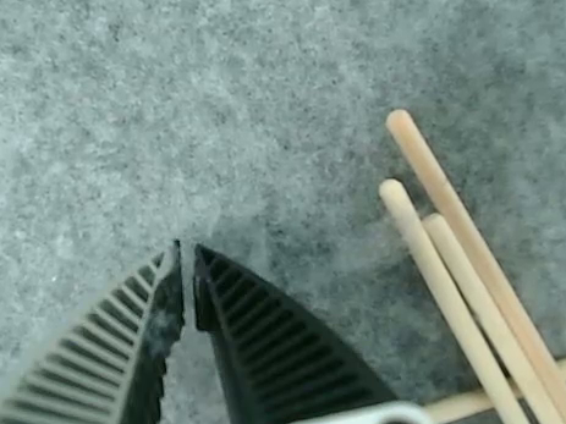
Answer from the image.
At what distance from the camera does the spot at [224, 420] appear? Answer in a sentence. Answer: I'd estimate 140 millimetres.
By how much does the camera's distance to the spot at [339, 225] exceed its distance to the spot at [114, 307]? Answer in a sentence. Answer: The gap is 39 millimetres.
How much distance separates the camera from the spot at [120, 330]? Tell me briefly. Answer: 95 millimetres, roughly.
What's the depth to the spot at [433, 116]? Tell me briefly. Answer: 140 millimetres, roughly.
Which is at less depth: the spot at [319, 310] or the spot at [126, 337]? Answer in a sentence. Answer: The spot at [126, 337] is in front.
